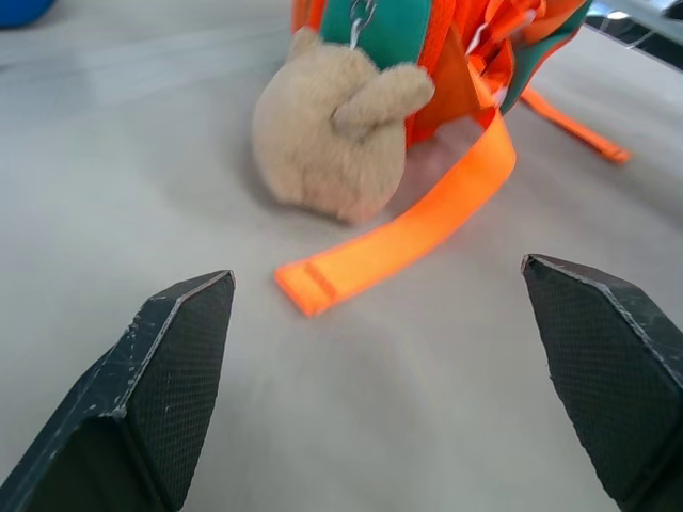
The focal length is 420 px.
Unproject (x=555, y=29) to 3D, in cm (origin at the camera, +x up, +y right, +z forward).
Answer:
(12.4, 11.6, 22.5)

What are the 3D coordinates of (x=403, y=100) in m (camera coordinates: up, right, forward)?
(0.064, 0.025, 0.171)

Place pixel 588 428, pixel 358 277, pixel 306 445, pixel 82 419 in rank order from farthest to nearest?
pixel 358 277 → pixel 306 445 → pixel 588 428 → pixel 82 419

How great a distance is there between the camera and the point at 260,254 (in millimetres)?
180

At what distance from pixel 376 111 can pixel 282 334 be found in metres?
0.097

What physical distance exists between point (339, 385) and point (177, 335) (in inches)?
3.50

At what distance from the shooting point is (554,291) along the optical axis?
0.088 m

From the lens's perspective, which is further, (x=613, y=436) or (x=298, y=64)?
(x=298, y=64)

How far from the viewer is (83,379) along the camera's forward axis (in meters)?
0.060

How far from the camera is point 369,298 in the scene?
0.584ft

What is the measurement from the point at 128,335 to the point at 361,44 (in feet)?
0.582

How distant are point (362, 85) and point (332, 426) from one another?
0.134 m

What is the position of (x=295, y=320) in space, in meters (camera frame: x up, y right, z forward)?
(-0.024, -0.018, 0.162)

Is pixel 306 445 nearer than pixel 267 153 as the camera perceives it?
Yes

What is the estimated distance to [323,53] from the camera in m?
0.180

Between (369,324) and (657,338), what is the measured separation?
0.113 meters

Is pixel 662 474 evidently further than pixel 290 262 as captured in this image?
No

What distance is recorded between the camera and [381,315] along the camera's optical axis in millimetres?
173

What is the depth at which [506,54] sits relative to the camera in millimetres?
231

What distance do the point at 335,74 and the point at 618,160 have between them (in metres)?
0.271

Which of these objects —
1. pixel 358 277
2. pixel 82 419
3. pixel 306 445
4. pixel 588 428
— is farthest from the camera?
pixel 358 277

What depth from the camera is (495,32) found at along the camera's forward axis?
21.5 centimetres

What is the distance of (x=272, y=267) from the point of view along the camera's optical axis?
177 millimetres
